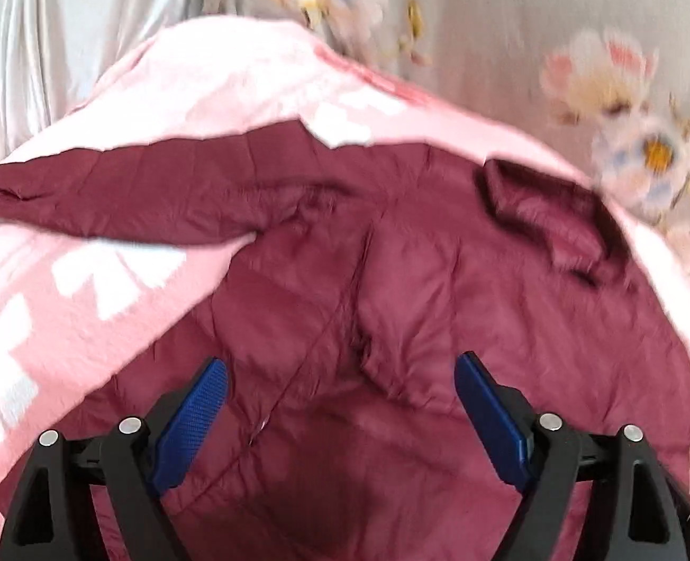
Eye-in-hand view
Camera-to-pixel [103, 251] range?
Approximately 20.7 cm.
Which is nearer to us in this shot, pixel [172, 141] or pixel [282, 71]?
Pixel [172, 141].
what is distance between pixel [172, 141] and pixel [103, 251]
Approximately 15.8 cm.
Can you tell how far pixel [444, 252] is from the camera?
Approximately 25.3 cm.
Relative to the camera, is pixel [160, 364] farther off than pixel [414, 41]? (yes/no)
No.
pixel [606, 168] further than 30 cm from cam
(yes/no)
Yes.
Measure the straight-line distance from pixel [282, 71] to pixel [414, 41].
Approximately 22.6 cm.
